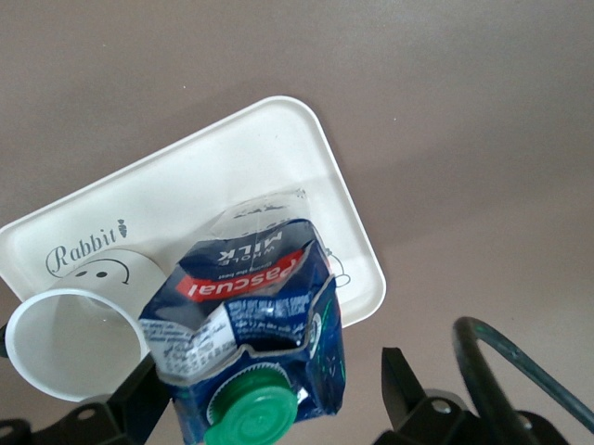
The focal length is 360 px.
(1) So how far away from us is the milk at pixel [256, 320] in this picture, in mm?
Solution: Maybe 111 mm.
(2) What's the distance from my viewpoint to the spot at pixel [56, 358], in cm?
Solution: The spot at pixel [56, 358] sits about 27.9 cm away.
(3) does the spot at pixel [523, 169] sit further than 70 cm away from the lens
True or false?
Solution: false
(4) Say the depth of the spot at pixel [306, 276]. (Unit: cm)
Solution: It's 12.4 cm away.
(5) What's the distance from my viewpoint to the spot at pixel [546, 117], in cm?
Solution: Somewhere near 30.8 cm.
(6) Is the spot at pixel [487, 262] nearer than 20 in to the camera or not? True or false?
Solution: true
